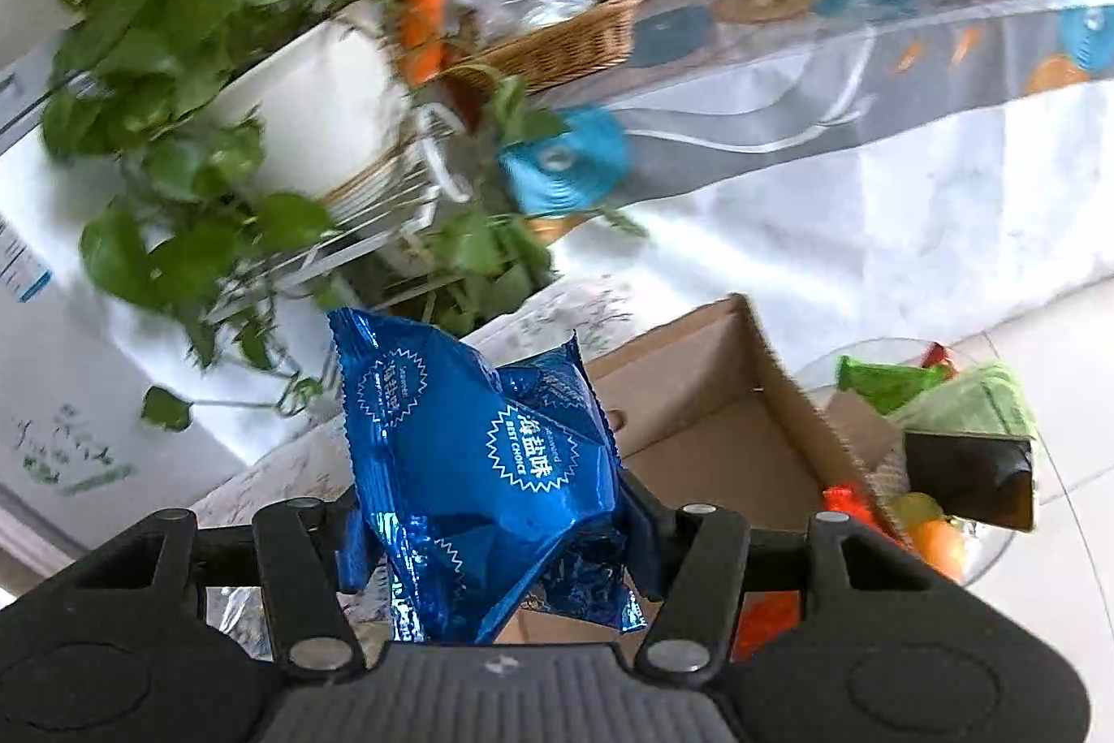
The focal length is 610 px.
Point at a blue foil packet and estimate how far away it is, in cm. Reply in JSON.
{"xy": [484, 473], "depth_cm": 11.2}
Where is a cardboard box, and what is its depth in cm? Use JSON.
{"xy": [710, 419], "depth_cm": 35.2}
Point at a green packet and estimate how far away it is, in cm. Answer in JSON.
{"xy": [885, 386], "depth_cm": 46.8}
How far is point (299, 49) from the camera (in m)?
0.377
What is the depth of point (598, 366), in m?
0.320
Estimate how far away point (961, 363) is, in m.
0.438
